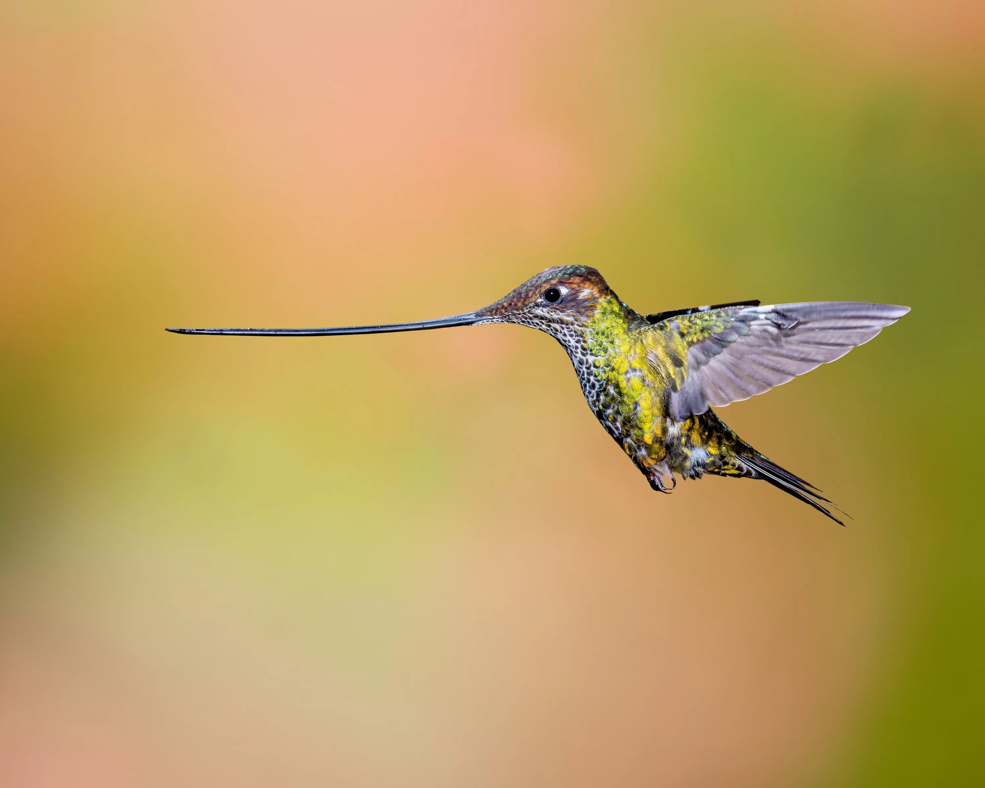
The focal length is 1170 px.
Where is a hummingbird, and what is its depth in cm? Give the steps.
Location: (663, 365)
Edge pixels: (172, 330), (905, 312)
Size in the image = √((905 - 172)² + (330 - 312)²) = 733 px
Real size ≈ 22.0 cm
Depth = focal length × real size / size in the image = 1170 × 22.0 / 733 = 35.1 cm
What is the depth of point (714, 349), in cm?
35.5
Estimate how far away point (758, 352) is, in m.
0.349
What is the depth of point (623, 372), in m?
0.350
